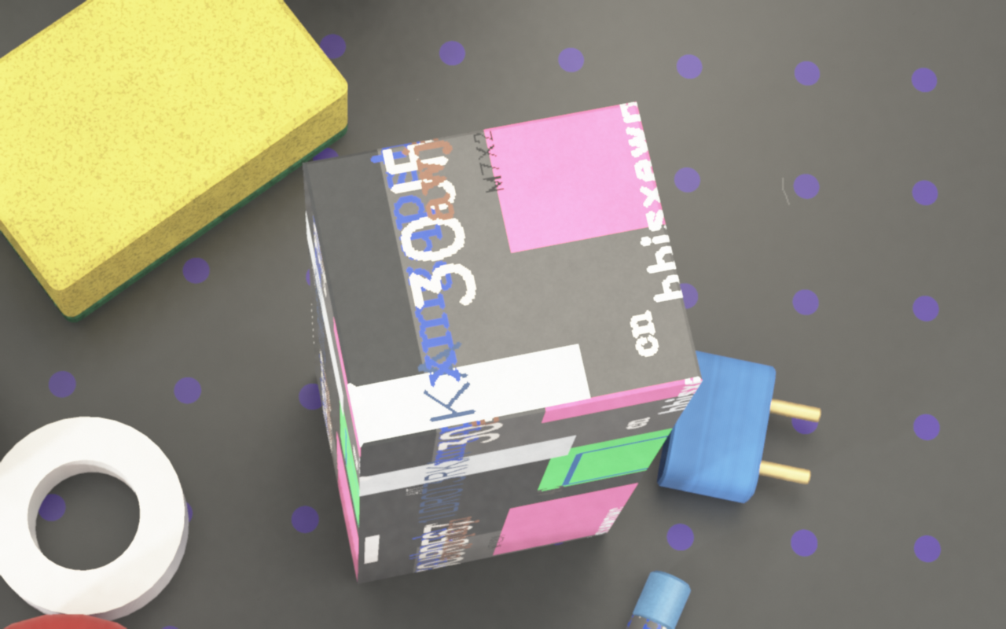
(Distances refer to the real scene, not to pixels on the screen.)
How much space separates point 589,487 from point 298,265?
0.480 ft

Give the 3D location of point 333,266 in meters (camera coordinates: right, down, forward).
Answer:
(-0.036, -0.010, 0.523)

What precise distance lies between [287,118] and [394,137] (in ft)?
0.170

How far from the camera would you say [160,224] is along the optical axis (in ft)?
2.286

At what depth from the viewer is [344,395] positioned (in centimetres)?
54.4

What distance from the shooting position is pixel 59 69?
70.2 cm

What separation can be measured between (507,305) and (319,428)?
20.9 cm

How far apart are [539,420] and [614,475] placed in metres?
0.096

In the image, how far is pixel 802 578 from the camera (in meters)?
0.719

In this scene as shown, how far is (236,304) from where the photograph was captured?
73.0 cm

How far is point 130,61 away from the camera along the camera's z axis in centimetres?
70.4

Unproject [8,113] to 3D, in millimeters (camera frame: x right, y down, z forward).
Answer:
(-142, -58, 698)

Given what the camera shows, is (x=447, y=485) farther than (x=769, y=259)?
No

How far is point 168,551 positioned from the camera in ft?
2.266

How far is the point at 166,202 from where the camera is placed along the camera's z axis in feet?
2.278

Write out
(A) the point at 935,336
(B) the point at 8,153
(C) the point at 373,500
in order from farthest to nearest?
(A) the point at 935,336, (B) the point at 8,153, (C) the point at 373,500

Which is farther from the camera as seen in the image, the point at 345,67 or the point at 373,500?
the point at 345,67
